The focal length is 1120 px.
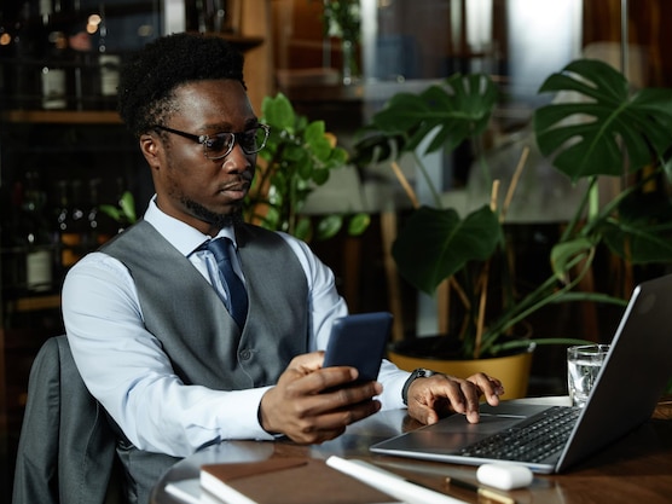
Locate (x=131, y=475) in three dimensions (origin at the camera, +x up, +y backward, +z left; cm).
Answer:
(-34, -171, 31)

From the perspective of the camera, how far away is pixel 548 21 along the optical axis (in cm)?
392

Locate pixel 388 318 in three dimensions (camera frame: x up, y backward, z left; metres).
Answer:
(-0.08, -1.26, -0.06)

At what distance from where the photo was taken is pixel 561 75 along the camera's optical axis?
2992mm

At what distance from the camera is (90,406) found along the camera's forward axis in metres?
1.68

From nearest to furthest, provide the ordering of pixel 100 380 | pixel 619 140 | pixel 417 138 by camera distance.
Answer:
pixel 100 380 → pixel 417 138 → pixel 619 140

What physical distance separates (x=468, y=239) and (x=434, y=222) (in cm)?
14

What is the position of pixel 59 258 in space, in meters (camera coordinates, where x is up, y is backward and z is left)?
(-0.02, -3.45, 0.85)

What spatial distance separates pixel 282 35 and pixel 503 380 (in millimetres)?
1504

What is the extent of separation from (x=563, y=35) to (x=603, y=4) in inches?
6.7

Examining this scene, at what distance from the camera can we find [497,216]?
125 inches

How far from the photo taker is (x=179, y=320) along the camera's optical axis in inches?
69.5

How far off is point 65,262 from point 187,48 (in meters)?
1.76

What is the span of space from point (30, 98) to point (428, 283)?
1.33 meters

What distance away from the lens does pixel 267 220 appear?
11.0ft

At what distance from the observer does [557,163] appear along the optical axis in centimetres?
279

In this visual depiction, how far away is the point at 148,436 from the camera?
1.57 m

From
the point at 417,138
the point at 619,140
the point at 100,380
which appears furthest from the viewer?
the point at 619,140

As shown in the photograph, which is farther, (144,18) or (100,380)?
(144,18)

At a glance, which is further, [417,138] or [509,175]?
[509,175]

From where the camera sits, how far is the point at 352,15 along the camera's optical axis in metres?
4.00

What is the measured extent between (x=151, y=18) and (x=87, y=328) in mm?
2167
